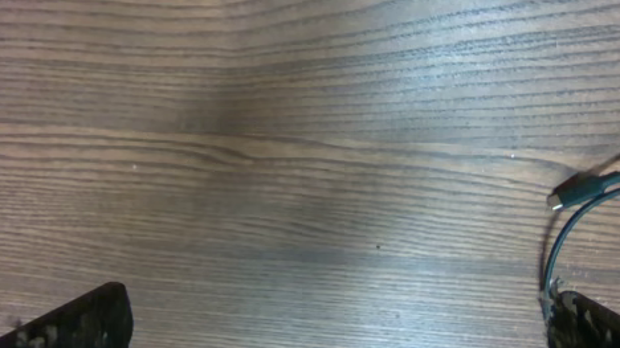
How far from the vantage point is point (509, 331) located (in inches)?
10.89

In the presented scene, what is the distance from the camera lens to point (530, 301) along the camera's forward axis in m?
0.270

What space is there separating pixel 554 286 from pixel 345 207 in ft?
0.474

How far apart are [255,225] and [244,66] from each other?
9.9 cm

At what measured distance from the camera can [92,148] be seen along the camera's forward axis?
28.2 cm

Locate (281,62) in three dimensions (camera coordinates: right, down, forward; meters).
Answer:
(-0.016, -0.066, 0.255)

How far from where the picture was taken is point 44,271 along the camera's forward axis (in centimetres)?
30.6

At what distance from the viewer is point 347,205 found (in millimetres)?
270

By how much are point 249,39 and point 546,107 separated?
180 mm

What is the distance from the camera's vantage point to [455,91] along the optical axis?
24.6 centimetres

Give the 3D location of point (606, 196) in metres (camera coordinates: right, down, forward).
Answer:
(0.181, 0.014, 0.248)

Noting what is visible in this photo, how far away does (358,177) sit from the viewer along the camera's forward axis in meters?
0.265

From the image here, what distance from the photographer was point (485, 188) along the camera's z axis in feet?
0.844

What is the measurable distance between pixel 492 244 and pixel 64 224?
0.277 metres

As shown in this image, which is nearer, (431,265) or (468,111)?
(468,111)

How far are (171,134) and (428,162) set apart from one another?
0.159 metres

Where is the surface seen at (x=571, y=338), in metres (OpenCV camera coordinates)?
(0.054, 0.034, 0.085)

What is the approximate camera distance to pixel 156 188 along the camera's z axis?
0.282m

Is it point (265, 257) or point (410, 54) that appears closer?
point (410, 54)

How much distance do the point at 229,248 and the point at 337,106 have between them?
0.115 meters

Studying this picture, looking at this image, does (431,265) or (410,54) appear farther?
(431,265)

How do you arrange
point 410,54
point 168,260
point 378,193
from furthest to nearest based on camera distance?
point 168,260, point 378,193, point 410,54

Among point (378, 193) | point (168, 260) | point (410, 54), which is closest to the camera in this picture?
point (410, 54)
